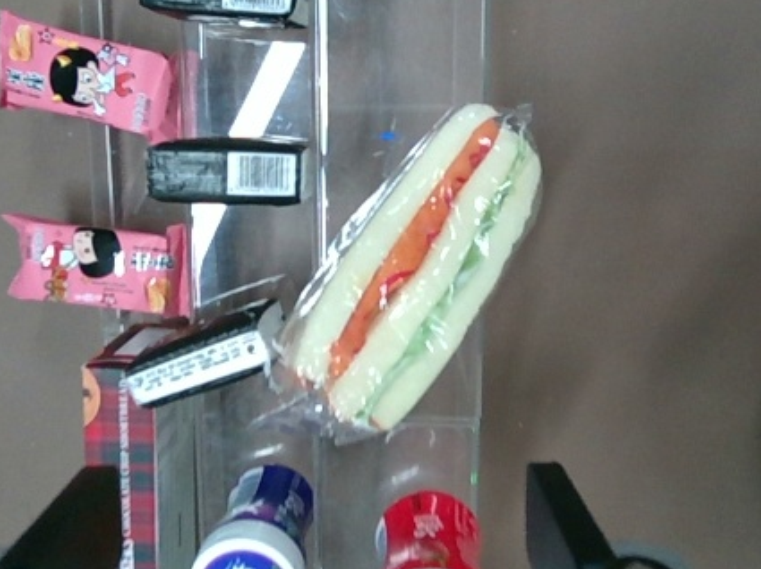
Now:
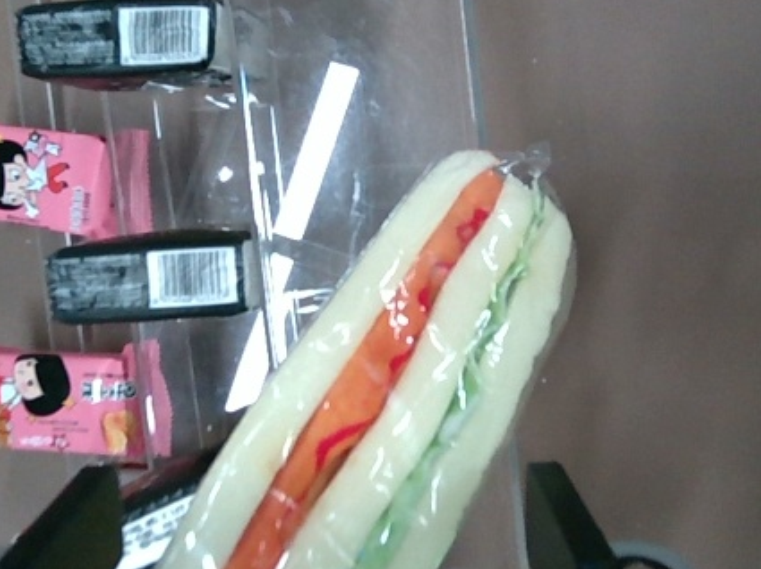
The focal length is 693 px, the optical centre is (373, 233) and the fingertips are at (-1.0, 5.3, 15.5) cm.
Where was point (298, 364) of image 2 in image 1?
[371, 232]
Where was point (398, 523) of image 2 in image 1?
[430, 329]
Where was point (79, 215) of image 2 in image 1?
[140, 117]
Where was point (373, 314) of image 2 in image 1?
[417, 206]
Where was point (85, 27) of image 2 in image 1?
out of view
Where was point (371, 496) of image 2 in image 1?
[416, 311]
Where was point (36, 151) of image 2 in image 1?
[107, 60]
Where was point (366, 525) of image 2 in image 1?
[415, 325]
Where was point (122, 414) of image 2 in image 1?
[163, 281]
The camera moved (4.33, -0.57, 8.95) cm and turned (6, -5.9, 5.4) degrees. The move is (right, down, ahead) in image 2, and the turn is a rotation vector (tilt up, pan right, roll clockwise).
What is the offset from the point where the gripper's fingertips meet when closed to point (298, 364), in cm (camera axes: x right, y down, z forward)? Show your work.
In image 1: (371, 232)
Lens distortion: small
With the camera's turn undone = (371, 232) rotated by (-6, 5.9, -5.4) degrees = (446, 302)
Shift in x = 446 - 298 = 148 px
Pixels from centre = 446 - 373 = 73 px
Depth = (focal length · move right - pixels from centre · move ahead) / shift = (693 · 4.33 - 73 · 8.95) / 148 = (3000.69 - 653.35) / 148 = 2347.34 / 148 = 15.9 cm
Right of the camera = (x - centre x) · depth / focal length = (298 - 373) · 15.9 / 693 = -1.7 cm
Down from the camera = (y - centre y) · depth / focal length = (364 - 233) · 15.9 / 693 = 3.0 cm
From the fingertips = (right, down, depth) - fingertips = (-1.7, 3.0, 15.9) - (-1.0, 5.3, 15.5) = (-0.7, -2.3, 0.4) cm
Would the fingertips close on that exact spot? no
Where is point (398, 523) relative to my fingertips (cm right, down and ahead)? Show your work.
In image 1: (430, 329)
Lens distortion: small
With the camera's turn undone = (430, 329) rotated by (-6, 5.9, -5.4) degrees = (517, 397)
Shift in y = 397 - 523 = -126 px
Pixels from centre = 397 - 233 = 164 px
Depth = (focal length · move down - pixels from centre · move ahead) / shift = (693 · (-0.57) - 164 · 8.95) / (-126) = (-395.01 - 1467.8) / (-126) = -1862.81 / (-126) = 14.8 cm
Right of the camera = (x - centre x) · depth / focal length = (398 - 373) · 14.8 / 693 = 0.5 cm
Down from the camera = (y - centre y) · depth / focal length = (523 - 233) · 14.8 / 693 = 6.2 cm
From the fingertips = (right, down, depth) - fingertips = (0.5, 6.2, 14.8) - (-1.0, 5.3, 15.5) = (1.5, 0.9, -0.7) cm
Would the fingertips close on that exact spot? yes
